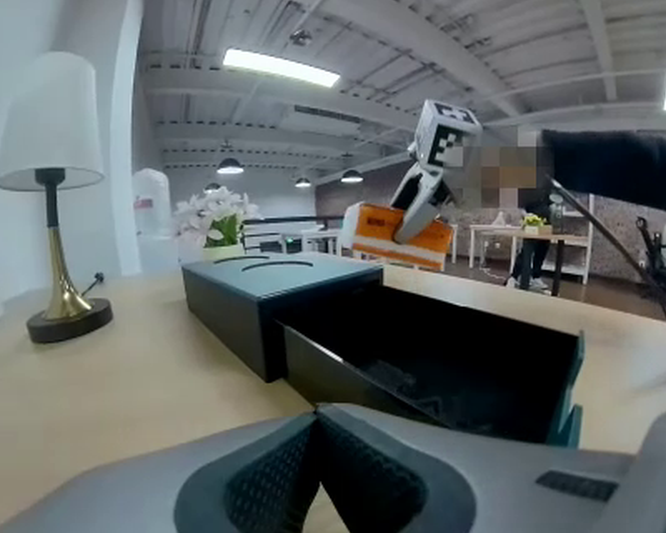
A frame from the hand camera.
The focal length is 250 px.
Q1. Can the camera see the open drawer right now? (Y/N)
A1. Y

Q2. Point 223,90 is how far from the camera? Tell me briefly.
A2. Close to 2534mm.

